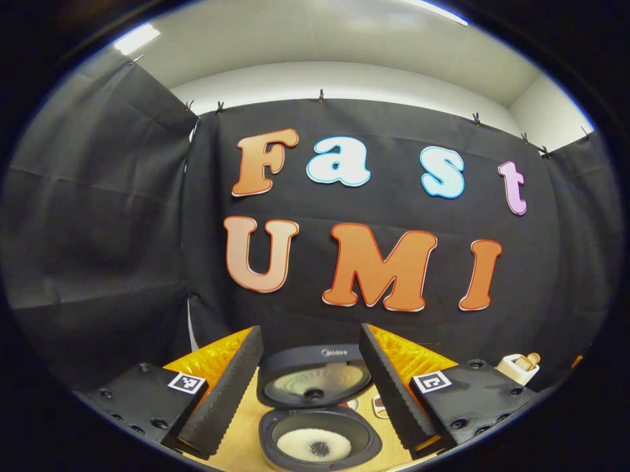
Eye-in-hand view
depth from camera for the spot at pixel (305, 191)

Around 28.9 inches.

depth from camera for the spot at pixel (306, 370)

Around 10.1 inches.

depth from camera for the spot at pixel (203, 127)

Around 33.3 inches.

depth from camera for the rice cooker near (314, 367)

Around 9.7 inches.

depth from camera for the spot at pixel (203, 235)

Around 32.6 inches.

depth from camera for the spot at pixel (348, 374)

Around 11.0 inches.

